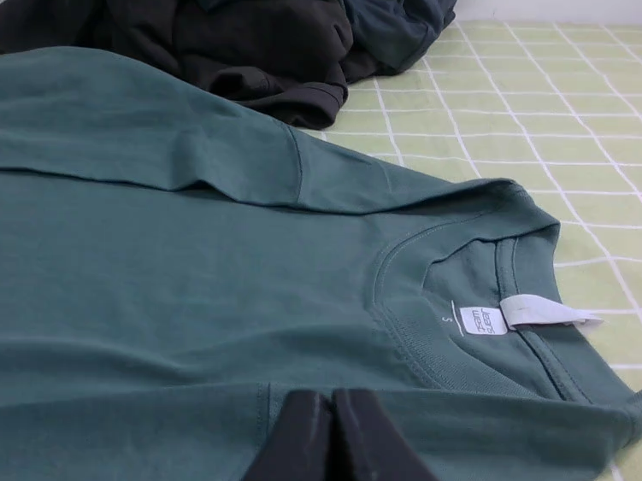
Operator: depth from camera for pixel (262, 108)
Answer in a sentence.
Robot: Pixel (262, 108) sits about 54.9 centimetres away.
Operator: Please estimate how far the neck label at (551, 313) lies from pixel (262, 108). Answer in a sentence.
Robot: I get 26.3 centimetres.
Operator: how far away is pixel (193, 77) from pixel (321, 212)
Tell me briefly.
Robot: 19.4 centimetres or so.
